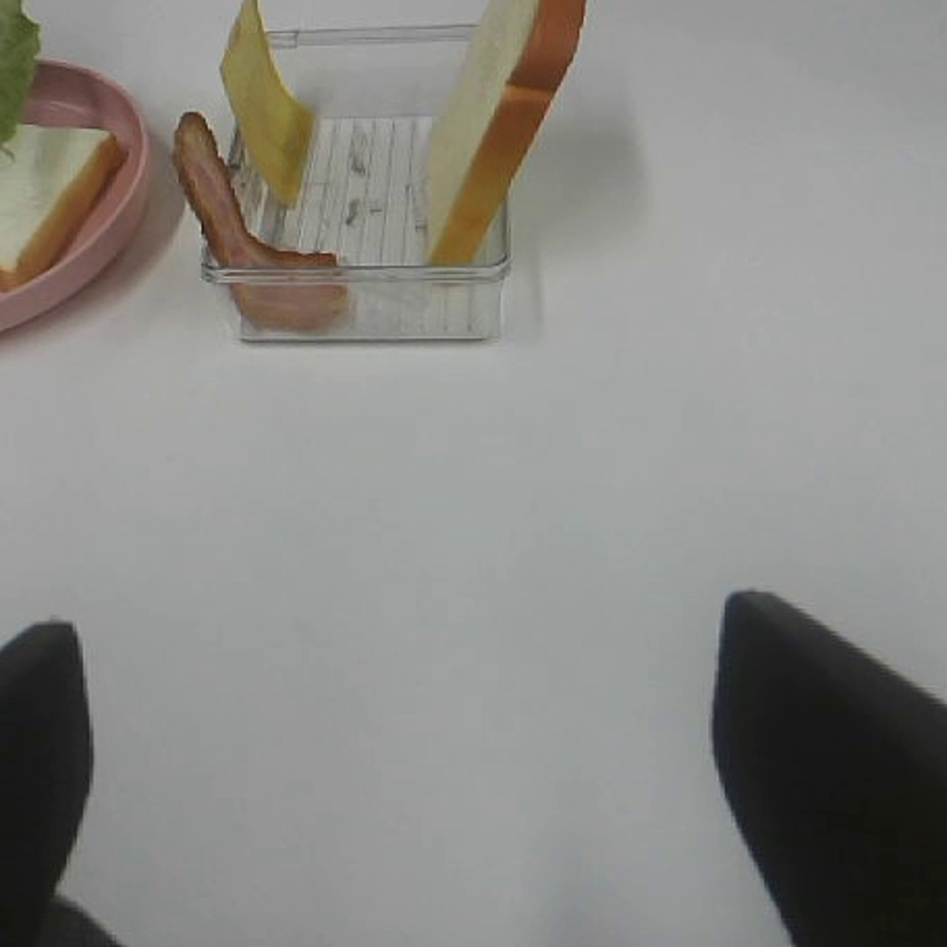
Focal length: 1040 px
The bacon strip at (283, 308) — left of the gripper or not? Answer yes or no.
yes
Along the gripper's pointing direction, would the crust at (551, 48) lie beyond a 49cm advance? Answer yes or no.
no
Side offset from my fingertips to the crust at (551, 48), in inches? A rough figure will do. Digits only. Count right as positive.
+3
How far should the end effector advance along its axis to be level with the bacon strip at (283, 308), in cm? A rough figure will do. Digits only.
35
